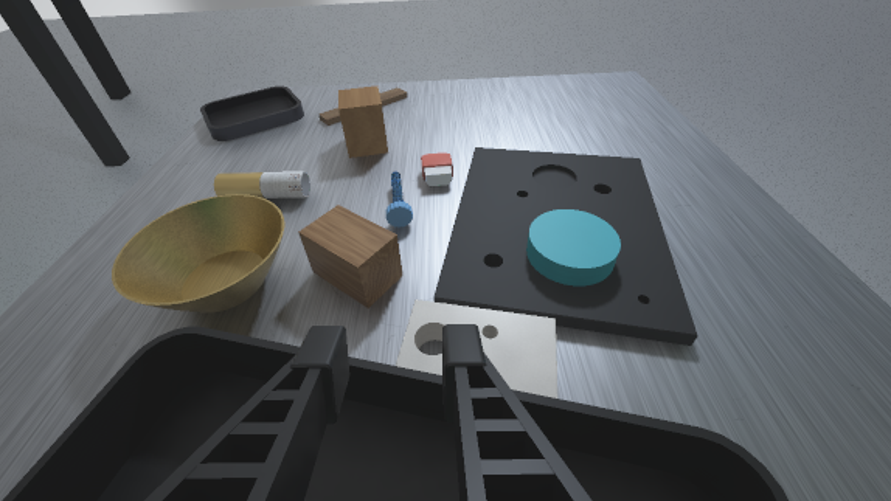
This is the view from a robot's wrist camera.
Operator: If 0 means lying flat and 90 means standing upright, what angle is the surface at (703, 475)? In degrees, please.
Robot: 90
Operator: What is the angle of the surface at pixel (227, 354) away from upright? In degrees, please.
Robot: 0
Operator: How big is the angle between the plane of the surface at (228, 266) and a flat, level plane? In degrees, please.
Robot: 0
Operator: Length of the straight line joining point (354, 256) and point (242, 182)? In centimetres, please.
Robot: 14.9
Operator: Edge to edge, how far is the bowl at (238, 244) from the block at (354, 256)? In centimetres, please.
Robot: 0.9
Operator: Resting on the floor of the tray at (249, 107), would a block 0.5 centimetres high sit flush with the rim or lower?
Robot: yep
